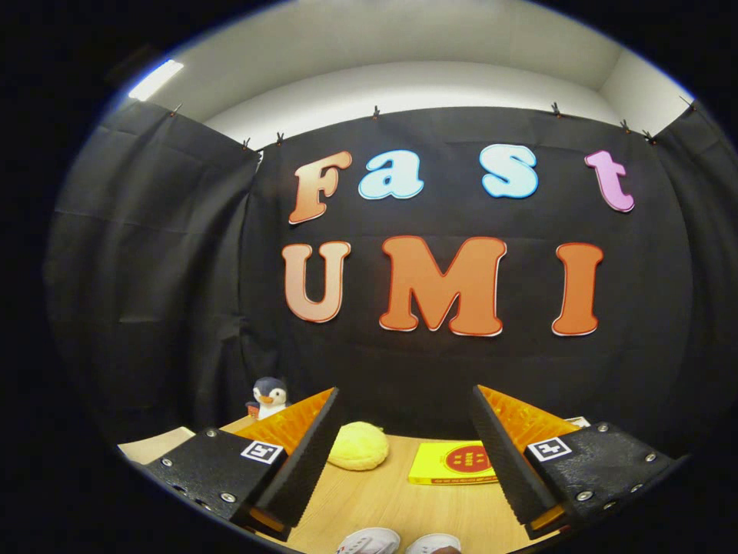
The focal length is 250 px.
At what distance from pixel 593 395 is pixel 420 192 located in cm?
94.8

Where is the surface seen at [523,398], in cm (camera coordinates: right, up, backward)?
(44.6, -41.5, -56.1)

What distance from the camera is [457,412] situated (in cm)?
63.2

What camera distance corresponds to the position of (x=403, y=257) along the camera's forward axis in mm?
751

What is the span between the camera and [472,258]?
26.30 inches

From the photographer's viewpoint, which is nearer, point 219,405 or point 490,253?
point 490,253

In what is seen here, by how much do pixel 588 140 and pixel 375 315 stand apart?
1.074 meters

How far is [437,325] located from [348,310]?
11.55 inches

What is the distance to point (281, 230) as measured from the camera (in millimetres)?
975

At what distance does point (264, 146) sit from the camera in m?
1.099

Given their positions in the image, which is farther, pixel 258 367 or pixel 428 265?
pixel 258 367

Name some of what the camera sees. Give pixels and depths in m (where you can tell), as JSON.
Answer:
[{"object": "wooden table", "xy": [383, 500]}, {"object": "small penguin plush", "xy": [269, 396], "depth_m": 0.569}]

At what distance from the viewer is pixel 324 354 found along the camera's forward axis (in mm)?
843

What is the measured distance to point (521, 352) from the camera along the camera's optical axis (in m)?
0.589

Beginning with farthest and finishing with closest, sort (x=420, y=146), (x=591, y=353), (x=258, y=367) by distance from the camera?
(x=258, y=367), (x=420, y=146), (x=591, y=353)

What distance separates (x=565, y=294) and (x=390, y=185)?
0.676 metres

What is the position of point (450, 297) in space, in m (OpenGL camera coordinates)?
(0.231, -0.066, -0.685)

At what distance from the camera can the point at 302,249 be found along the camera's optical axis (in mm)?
912
